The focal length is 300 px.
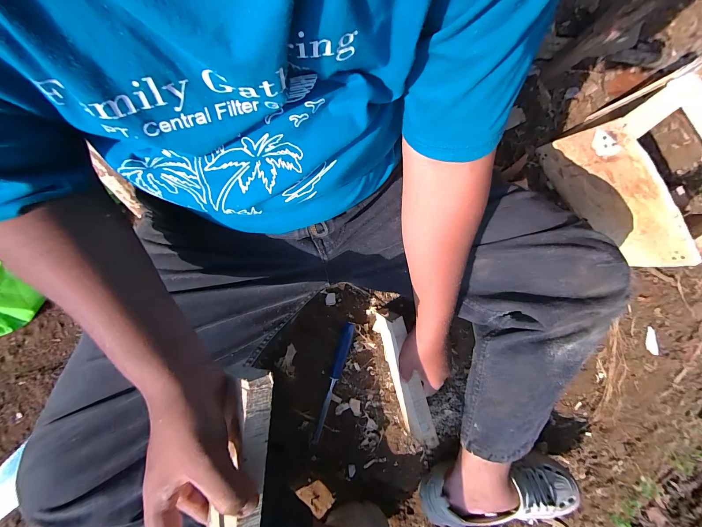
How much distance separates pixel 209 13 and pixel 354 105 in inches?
4.42

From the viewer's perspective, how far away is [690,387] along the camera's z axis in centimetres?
77.5

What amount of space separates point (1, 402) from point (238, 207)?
0.620 meters

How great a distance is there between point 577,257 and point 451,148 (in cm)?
22.7

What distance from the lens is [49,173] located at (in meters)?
0.228

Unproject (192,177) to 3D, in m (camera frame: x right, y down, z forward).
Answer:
(-0.127, -0.069, 0.240)

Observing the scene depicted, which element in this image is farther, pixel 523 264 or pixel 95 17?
pixel 523 264

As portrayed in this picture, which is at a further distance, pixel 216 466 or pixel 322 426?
pixel 322 426

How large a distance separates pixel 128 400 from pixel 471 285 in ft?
1.416

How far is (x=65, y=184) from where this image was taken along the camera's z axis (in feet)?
0.800

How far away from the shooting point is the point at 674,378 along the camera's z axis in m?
0.723

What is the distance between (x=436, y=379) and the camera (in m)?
0.435

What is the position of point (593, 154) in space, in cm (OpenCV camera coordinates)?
(41.5, -18.6, 51.1)

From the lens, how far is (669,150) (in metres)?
0.710

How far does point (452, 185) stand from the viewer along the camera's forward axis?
11.73 inches

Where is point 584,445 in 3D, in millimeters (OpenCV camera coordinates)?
(531, 414, 679)

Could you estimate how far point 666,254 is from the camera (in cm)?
49.6

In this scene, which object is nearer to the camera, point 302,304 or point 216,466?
point 216,466

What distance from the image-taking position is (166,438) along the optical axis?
227 millimetres

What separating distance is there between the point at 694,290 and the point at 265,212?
3.164ft

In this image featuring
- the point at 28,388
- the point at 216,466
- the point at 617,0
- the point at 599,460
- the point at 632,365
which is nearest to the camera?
the point at 216,466

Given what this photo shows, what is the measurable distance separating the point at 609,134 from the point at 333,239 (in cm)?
47.1

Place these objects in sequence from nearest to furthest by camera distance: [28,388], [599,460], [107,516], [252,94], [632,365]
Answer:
[252,94], [107,516], [28,388], [632,365], [599,460]
